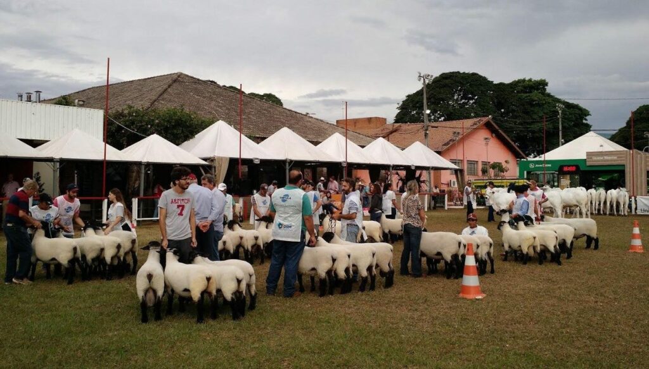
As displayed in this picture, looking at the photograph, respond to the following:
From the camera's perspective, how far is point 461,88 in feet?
167

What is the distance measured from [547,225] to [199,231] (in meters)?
7.85

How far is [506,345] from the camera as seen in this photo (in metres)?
5.27

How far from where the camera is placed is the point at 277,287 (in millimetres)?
8297

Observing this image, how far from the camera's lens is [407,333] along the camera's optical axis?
18.7ft

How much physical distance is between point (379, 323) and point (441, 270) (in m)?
4.10

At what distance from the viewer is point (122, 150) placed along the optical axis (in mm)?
19453

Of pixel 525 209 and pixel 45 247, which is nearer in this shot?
pixel 45 247

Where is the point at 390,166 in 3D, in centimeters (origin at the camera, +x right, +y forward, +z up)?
(356, 2716, 100)

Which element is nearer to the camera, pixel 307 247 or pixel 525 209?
pixel 307 247

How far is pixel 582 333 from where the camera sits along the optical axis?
5691mm

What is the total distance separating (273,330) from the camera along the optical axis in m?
5.82

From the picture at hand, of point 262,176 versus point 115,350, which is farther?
point 262,176

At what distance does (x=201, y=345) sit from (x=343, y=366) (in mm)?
1576

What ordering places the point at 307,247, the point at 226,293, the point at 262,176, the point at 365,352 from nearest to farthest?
the point at 365,352, the point at 226,293, the point at 307,247, the point at 262,176

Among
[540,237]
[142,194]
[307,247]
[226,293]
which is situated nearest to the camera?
[226,293]

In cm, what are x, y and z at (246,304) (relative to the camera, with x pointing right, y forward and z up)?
(-109, 700, -167)

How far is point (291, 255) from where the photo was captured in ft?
24.4

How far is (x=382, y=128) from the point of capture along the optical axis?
47.8 meters

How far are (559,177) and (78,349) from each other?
105 feet

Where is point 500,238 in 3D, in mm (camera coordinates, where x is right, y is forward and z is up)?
(5187, 14758, -1589)

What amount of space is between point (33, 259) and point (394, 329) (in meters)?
6.27

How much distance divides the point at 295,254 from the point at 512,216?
576 centimetres
